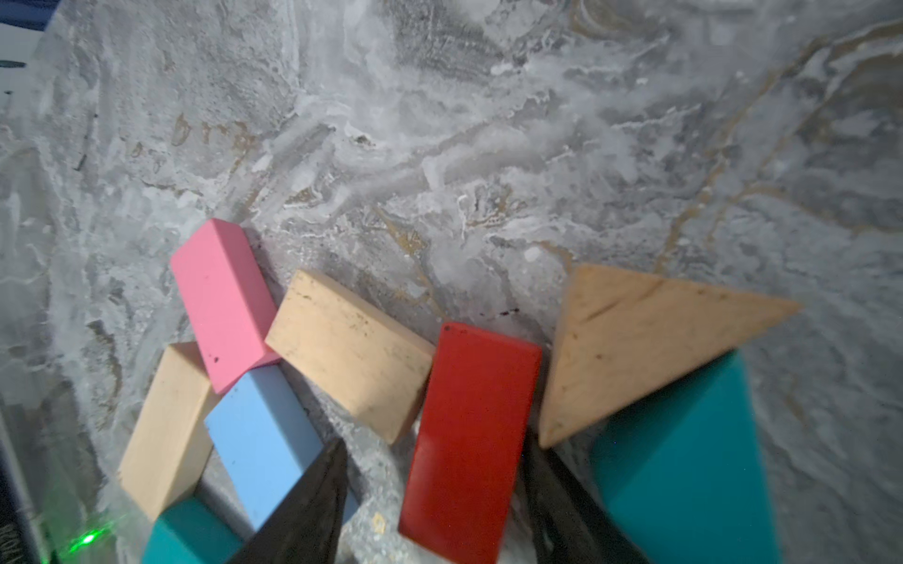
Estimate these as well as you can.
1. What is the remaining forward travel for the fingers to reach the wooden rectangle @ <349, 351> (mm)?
approximately 12 millimetres
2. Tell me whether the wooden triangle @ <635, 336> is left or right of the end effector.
right
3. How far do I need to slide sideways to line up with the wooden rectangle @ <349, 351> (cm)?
2.7 centimetres to the left
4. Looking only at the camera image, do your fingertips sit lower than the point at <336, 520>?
no
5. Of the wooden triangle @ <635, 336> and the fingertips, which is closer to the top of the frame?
the wooden triangle @ <635, 336>
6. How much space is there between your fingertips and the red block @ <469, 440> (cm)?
approximately 2.3 centimetres
